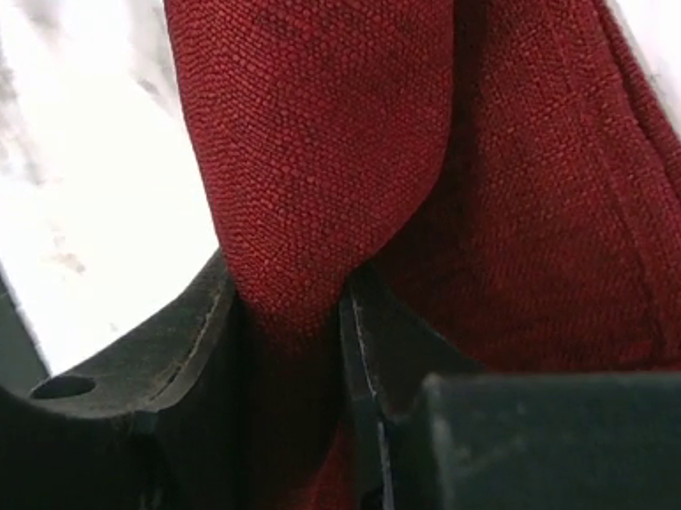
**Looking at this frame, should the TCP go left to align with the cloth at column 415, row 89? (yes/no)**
no

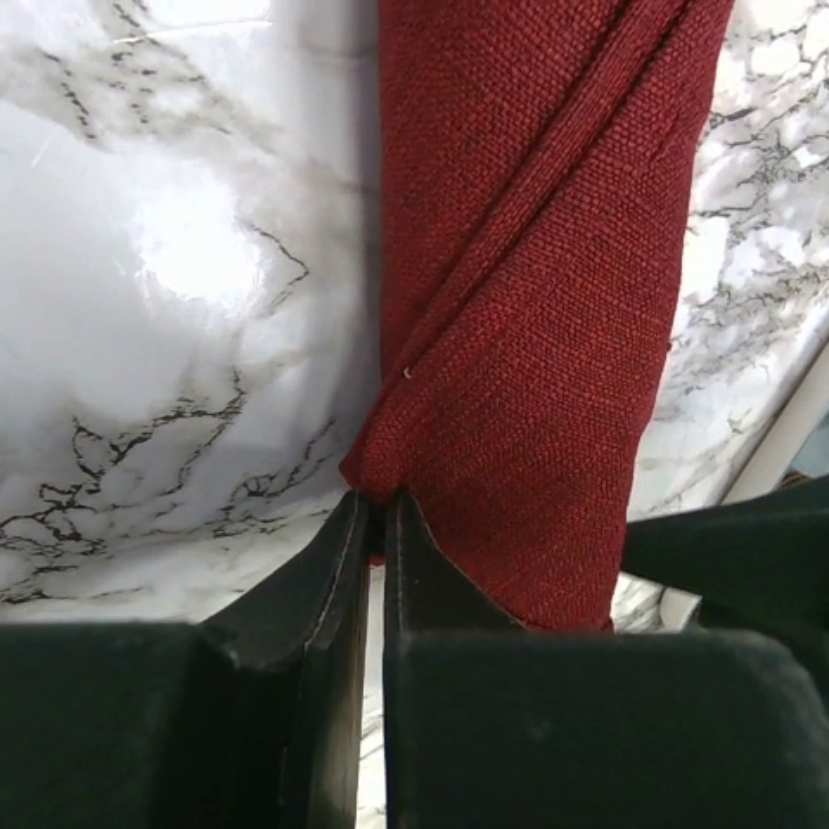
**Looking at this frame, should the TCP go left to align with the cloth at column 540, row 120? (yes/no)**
no

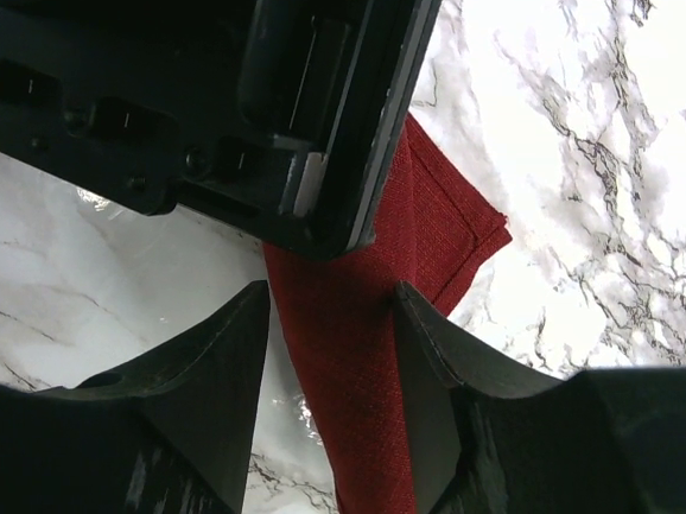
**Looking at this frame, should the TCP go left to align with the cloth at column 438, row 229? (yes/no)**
no

